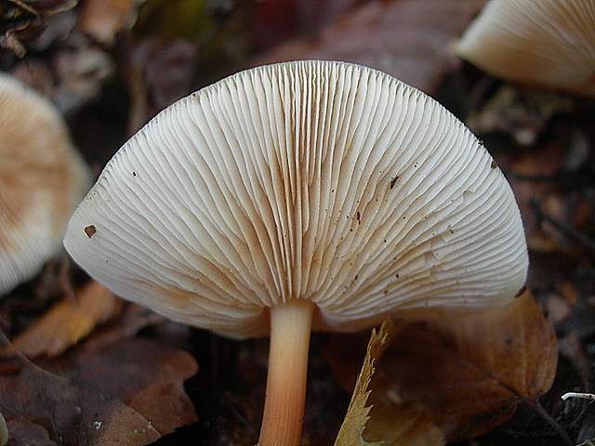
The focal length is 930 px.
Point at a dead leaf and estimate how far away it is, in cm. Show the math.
Location: (465, 369)
Edges: (342, 380), (554, 343)
Size in pixels = sqrt((554 - 342)^2 + (380 - 343)^2) = 215 px
Physical size: about 3.2 cm
Distance from the camera = focal length * physical size / size in pixels = 930 * 3.2 / 215 = 13.8 cm
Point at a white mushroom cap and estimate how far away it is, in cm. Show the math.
Location: (302, 203)
Edges: (79, 206), (514, 203)
Size in pixels = sqrt((514 - 79)^2 + (206 - 203)^2) = 435 px
Physical size: about 5.6 cm
Distance from the camera = focal length * physical size / size in pixels = 930 * 5.6 / 435 = 12.0 cm
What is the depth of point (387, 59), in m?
0.183
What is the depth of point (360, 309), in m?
0.135
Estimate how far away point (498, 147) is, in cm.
17.4
